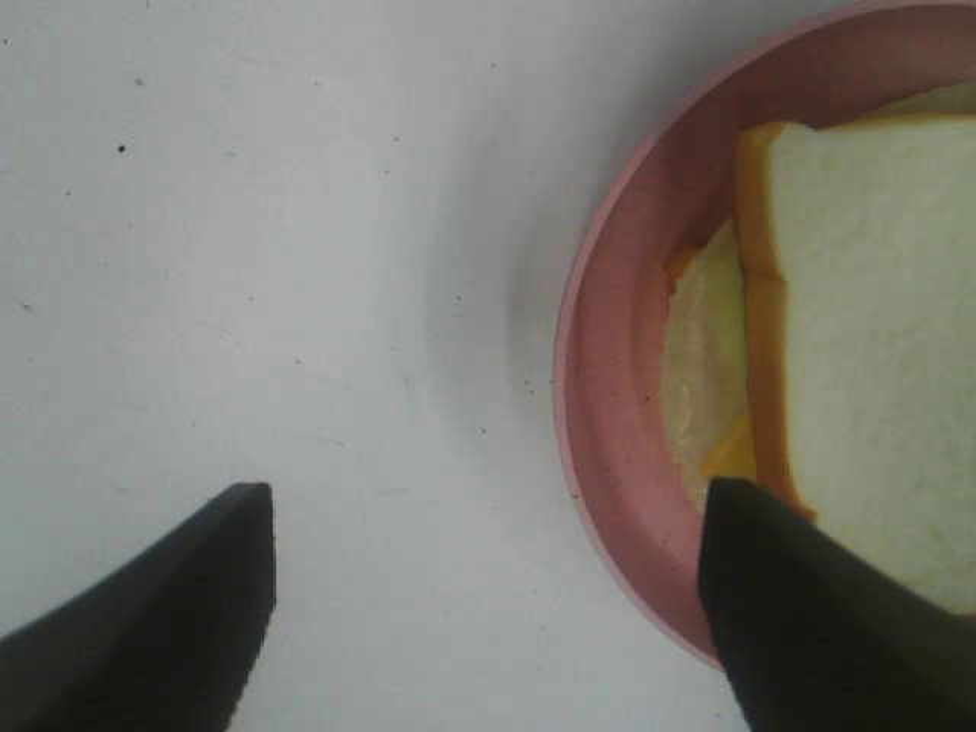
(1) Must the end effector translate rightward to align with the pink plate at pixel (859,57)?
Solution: Yes
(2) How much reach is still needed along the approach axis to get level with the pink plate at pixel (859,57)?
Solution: 12.6 cm more.
